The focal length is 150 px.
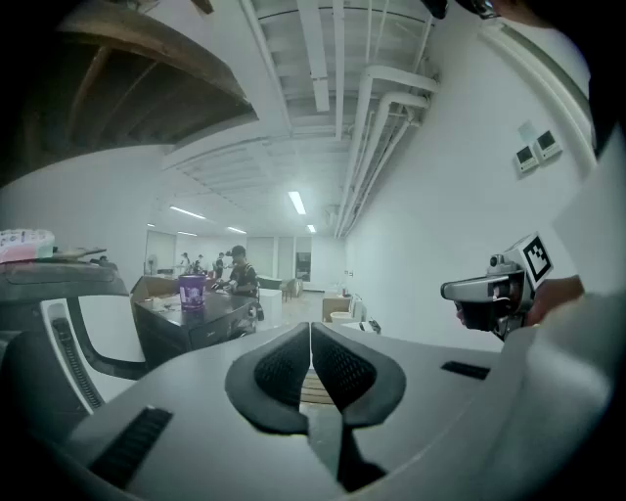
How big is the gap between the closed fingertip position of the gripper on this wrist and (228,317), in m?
0.727

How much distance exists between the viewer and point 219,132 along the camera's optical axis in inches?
42.17

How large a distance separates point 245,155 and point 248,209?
7.706 ft

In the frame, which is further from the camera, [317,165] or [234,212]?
[234,212]

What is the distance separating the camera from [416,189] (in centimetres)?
104.2

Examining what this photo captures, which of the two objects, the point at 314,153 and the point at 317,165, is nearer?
the point at 314,153

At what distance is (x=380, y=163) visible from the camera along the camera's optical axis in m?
1.450

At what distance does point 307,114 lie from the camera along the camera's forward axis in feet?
3.384

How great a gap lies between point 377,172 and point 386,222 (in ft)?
2.105

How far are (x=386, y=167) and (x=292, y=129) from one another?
4.093ft

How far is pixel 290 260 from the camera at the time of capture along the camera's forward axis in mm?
4730

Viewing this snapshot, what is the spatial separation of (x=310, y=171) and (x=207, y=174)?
180.1cm

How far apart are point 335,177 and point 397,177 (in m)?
1.185

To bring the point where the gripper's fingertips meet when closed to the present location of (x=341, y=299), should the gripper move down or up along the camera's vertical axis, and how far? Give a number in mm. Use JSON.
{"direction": "down", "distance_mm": 960}

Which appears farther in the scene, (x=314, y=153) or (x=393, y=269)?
(x=314, y=153)

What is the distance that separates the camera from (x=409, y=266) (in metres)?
1.207

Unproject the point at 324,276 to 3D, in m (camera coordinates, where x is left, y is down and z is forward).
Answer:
(-0.505, 0.781, 4.692)

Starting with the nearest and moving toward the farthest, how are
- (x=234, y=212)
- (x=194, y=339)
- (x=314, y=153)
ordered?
(x=194, y=339), (x=314, y=153), (x=234, y=212)

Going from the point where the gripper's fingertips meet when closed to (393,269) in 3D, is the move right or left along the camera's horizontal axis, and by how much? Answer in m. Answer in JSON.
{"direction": "right", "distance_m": 0.959}

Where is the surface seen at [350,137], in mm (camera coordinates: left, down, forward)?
(-481, -1315, 1401)

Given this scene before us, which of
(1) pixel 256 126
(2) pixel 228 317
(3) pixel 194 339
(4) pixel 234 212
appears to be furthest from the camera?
(4) pixel 234 212

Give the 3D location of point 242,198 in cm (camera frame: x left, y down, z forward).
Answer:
(157.1, -128.4, 320.0)

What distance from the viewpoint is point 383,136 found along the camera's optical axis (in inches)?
48.88

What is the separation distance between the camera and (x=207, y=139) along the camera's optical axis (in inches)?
44.27

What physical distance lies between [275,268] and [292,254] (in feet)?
2.396

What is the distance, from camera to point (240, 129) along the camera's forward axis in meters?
1.088

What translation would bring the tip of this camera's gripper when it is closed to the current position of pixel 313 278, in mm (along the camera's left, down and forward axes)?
(-151, 798, 4624)
